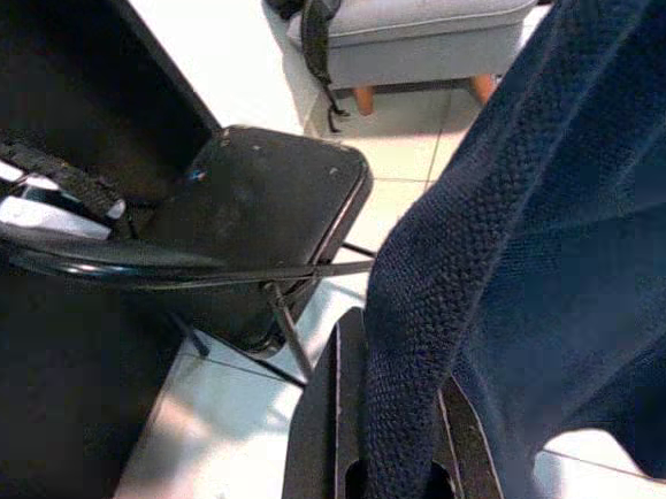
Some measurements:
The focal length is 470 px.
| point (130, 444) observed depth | 39.8 in |
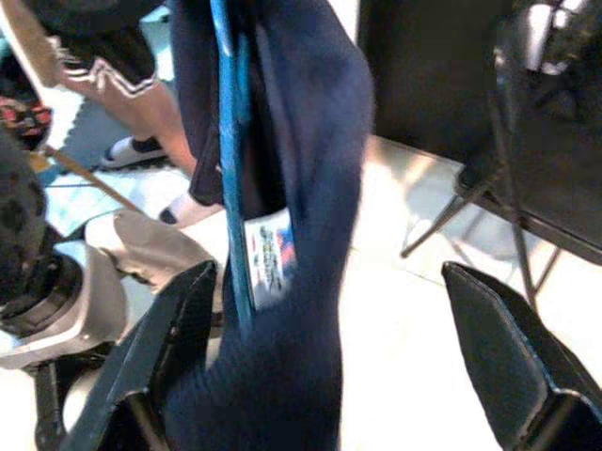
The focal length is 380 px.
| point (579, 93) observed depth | 35.3 in |
